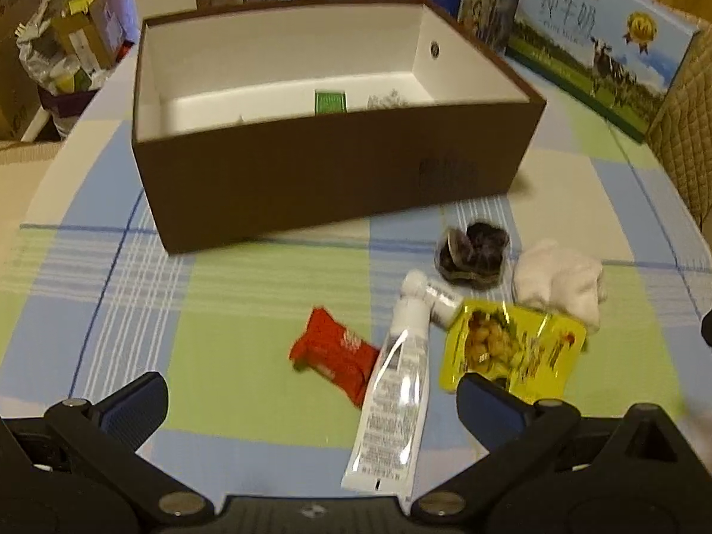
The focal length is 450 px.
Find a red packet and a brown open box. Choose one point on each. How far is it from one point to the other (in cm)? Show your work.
Red packet: at (334, 352), depth ≈ 28.5 cm
Brown open box: at (325, 184), depth ≈ 34.4 cm
Offset in the image plane ≈ 12.1 cm
Depth offset = 34.4 − 28.5 = 5.9 cm
Straight-line distance = √(offset in the image plane² + depth offset²) = √(12.1² + 5.9²) = 13.5 cm
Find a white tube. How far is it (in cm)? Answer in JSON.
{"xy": [394, 398], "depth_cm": 28.1}
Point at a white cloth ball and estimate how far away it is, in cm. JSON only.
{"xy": [560, 275], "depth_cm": 31.5}
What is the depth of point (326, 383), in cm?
29.9
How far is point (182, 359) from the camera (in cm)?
30.5
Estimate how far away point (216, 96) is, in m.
0.50
